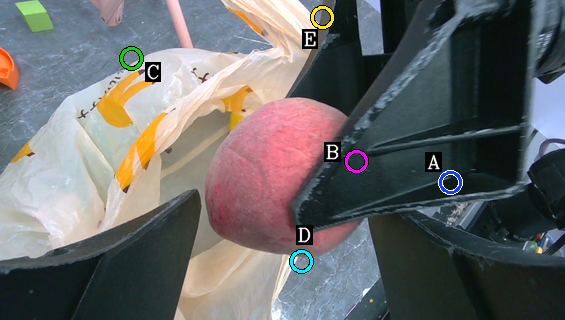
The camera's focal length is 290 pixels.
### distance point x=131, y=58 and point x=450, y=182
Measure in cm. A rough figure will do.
42 cm

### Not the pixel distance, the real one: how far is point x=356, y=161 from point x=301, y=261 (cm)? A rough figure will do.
23 cm

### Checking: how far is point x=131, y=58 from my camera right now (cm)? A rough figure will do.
39 cm

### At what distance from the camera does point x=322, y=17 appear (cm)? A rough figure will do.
17 cm

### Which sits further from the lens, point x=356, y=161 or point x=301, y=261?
point x=301, y=261

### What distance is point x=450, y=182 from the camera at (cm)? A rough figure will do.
11 cm

